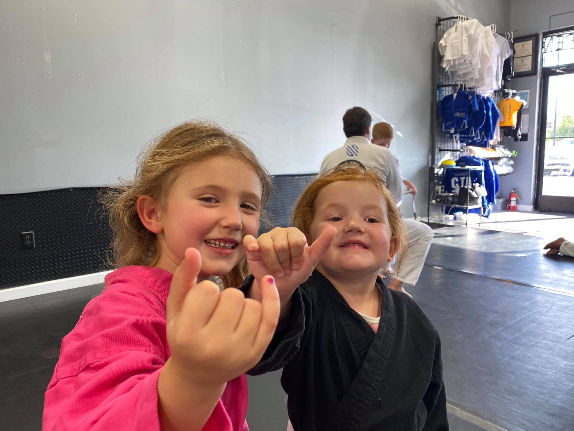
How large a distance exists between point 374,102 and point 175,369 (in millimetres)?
5323

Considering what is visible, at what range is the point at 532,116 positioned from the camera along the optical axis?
289 inches

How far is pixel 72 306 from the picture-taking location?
8.75ft

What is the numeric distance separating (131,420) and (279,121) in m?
4.03

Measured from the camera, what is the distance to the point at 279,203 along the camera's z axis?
4257mm

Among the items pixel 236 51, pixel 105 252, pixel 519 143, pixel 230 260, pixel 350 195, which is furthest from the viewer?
pixel 519 143

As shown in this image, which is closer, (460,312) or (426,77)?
(460,312)

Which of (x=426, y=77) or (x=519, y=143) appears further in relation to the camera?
(x=519, y=143)

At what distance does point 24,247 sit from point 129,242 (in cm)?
254

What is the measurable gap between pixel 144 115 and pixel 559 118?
722cm

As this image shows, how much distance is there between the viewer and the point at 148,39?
329 centimetres

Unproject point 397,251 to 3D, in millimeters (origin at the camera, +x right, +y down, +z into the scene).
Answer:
(288, 93, 1053)

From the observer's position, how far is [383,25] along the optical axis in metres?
5.34

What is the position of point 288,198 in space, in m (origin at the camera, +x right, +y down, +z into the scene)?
(0.01, -0.18, 4.34)

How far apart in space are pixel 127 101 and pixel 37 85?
0.61 metres

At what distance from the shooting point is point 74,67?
2.96 meters

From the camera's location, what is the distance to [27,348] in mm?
2089

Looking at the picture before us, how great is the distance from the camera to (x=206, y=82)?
12.0 feet

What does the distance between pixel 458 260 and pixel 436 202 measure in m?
2.31

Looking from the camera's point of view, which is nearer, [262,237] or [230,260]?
[262,237]

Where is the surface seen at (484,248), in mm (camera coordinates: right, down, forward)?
(2153, 360, 4367)

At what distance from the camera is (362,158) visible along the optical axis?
2926 millimetres

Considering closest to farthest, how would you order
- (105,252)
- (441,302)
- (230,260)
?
(230,260) → (441,302) → (105,252)
